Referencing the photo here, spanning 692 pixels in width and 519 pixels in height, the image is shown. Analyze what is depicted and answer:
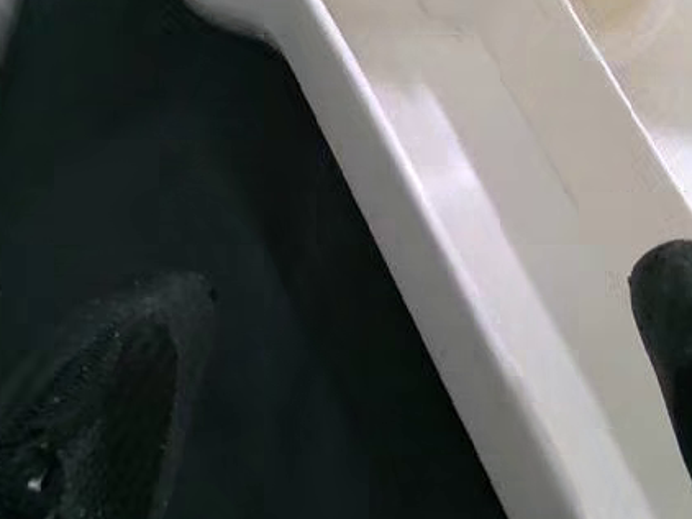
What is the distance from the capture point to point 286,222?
197mm

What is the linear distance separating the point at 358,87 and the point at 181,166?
7.4cm

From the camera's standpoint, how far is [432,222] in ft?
0.468

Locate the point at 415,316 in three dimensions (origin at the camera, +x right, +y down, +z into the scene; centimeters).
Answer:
(1.6, 1.3, 15.5)

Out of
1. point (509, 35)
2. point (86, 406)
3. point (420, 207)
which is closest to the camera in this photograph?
point (86, 406)

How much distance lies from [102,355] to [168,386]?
1.4 centimetres

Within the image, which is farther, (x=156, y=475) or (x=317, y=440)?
(x=317, y=440)

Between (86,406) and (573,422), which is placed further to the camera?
(573,422)

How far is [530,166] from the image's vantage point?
190 mm

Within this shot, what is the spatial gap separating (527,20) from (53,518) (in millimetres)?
174

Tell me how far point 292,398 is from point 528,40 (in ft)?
0.396

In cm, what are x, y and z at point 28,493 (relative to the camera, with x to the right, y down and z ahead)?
(-2.8, 2.0, 6.1)

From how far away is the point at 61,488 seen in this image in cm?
6.3

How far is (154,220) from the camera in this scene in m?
0.191

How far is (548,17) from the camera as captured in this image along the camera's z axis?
0.184 meters

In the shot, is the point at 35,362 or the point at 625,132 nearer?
the point at 35,362

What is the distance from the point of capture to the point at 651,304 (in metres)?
0.093

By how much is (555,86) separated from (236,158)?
96 mm

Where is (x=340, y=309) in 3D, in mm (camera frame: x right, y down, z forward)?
(-2, 14, 191)

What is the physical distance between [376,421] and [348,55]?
0.094m

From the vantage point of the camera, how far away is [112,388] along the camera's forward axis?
7.1cm

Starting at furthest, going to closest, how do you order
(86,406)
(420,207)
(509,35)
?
(509,35), (420,207), (86,406)

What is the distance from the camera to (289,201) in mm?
200
